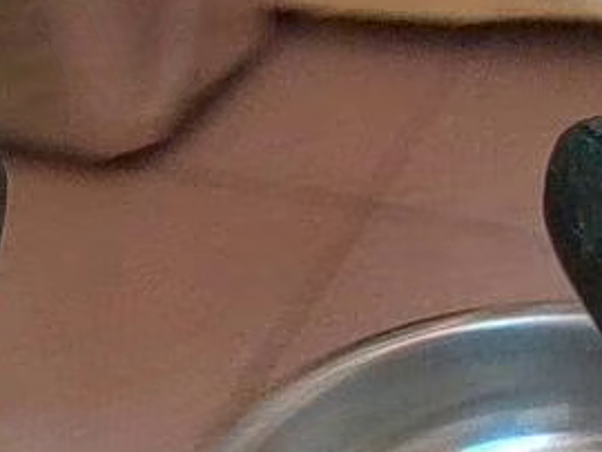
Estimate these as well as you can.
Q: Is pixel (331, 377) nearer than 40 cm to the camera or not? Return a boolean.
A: True
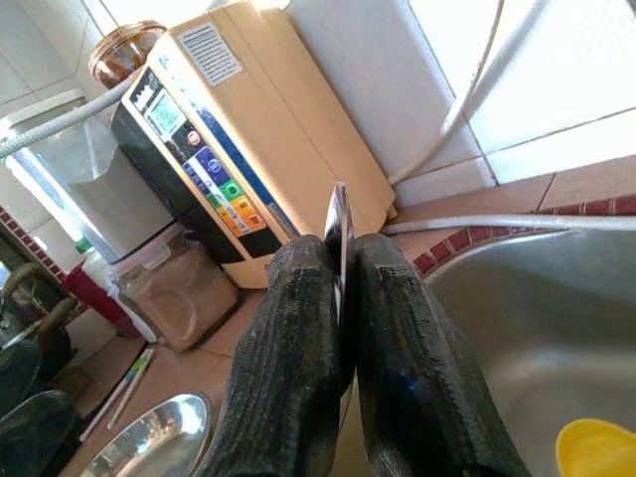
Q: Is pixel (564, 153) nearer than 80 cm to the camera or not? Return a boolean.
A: True
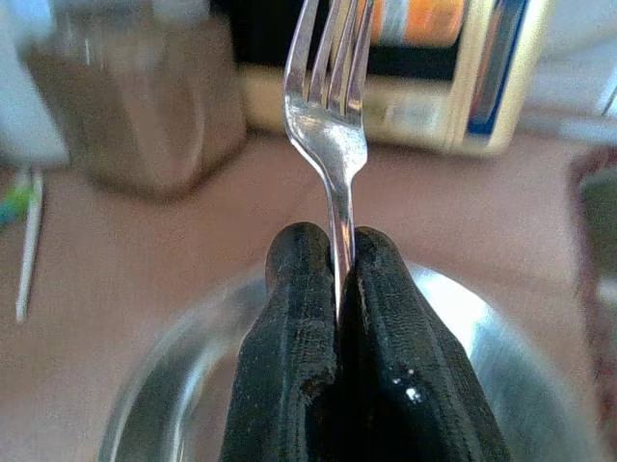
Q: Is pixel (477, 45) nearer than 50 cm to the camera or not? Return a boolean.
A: True
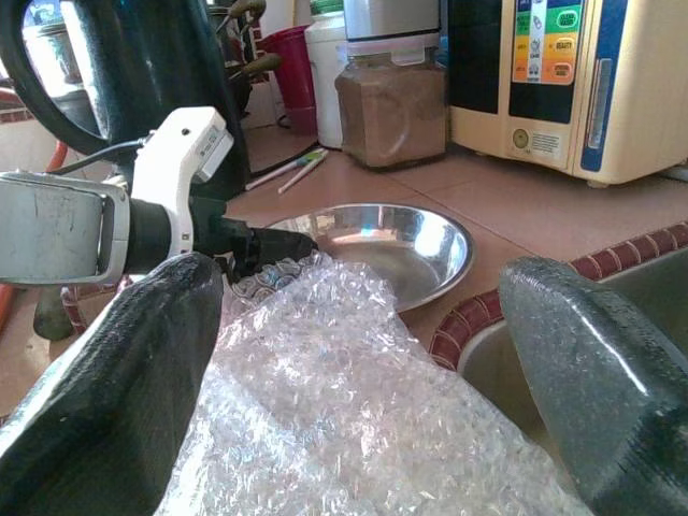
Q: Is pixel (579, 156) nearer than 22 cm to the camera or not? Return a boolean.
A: False
